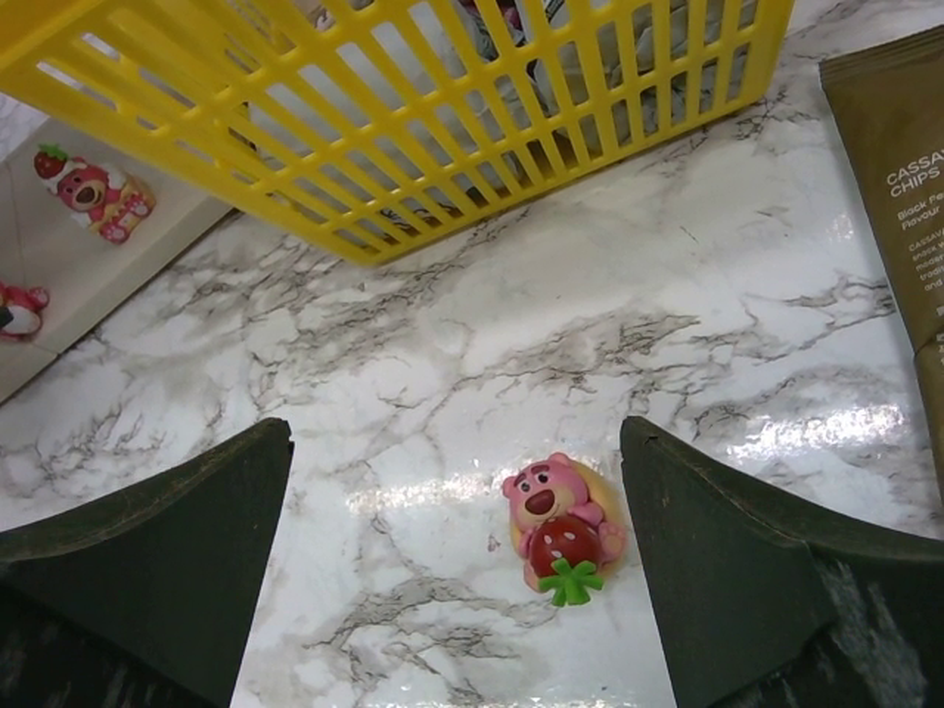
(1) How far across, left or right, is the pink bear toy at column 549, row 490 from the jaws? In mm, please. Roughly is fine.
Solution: Right by 39 mm
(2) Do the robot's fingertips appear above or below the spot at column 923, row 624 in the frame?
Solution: Above
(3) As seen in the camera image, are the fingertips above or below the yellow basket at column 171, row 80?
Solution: Below
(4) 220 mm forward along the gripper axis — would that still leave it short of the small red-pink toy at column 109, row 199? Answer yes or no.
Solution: Yes
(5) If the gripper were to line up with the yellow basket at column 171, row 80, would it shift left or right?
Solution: Left
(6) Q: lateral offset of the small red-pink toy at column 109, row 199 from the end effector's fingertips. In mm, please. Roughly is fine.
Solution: Left by 264 mm
